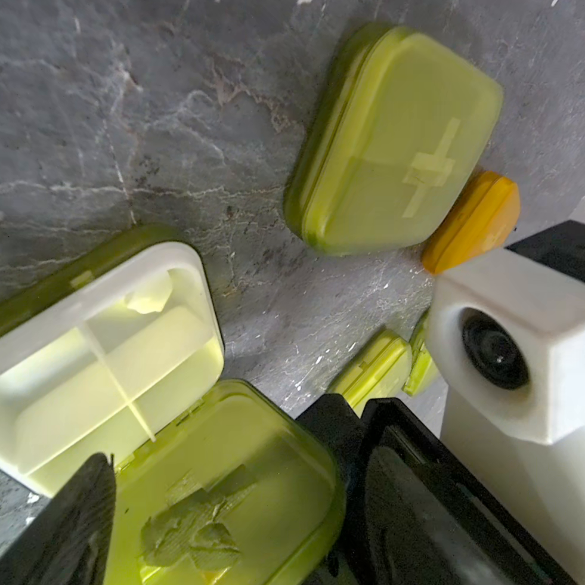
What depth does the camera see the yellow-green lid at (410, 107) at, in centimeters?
About 12.1 centimetres.
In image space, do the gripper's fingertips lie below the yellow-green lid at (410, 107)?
Yes.
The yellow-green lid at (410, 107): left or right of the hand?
For the yellow-green lid at (410, 107), it's right.
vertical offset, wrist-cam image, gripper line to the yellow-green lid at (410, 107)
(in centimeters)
Approximately 7.0 centimetres up.
